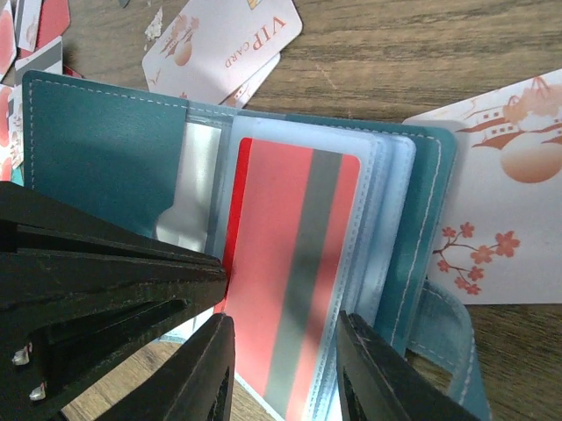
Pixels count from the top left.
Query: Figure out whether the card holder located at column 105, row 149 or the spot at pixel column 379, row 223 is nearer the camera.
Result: spot at pixel column 379, row 223
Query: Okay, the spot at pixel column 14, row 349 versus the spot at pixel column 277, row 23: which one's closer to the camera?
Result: spot at pixel column 14, row 349
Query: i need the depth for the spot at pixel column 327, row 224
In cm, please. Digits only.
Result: 10
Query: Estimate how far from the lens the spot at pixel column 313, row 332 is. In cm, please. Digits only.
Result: 10
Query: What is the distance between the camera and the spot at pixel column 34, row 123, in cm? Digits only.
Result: 11
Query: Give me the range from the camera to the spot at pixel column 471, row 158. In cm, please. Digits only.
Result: 9
